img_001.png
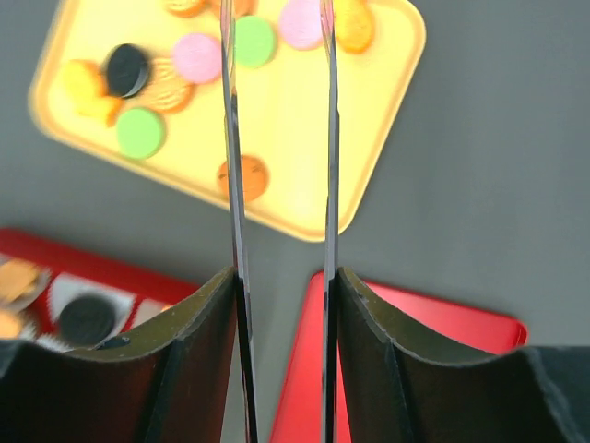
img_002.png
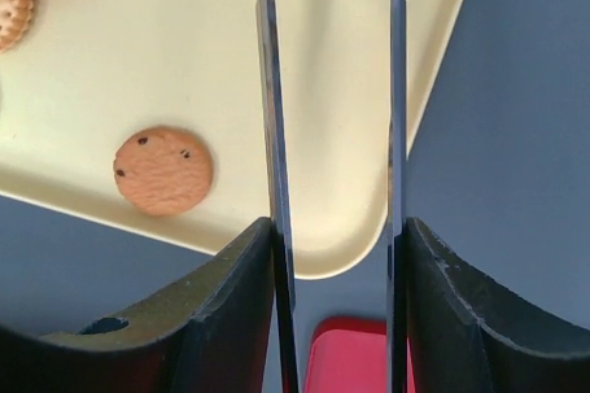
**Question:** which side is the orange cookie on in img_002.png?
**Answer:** left

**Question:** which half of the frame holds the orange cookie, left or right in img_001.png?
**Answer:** left

